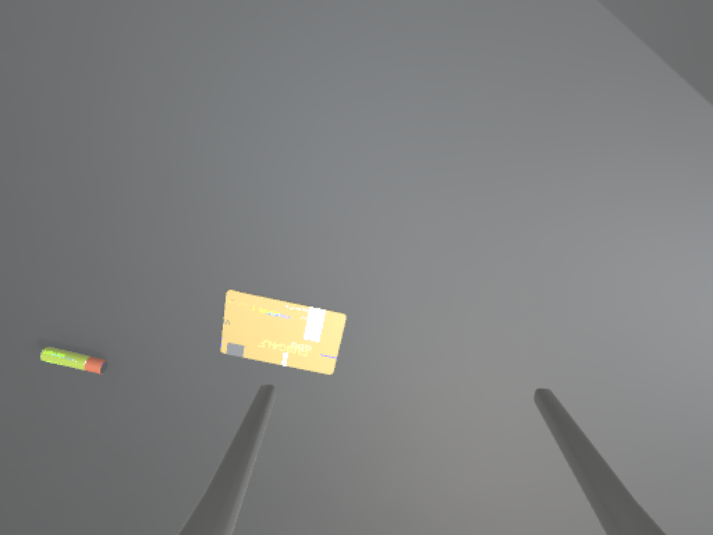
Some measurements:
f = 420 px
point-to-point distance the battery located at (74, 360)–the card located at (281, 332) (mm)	157
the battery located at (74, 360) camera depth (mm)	308
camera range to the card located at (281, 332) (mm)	302
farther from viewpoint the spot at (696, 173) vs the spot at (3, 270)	spot at (3, 270)
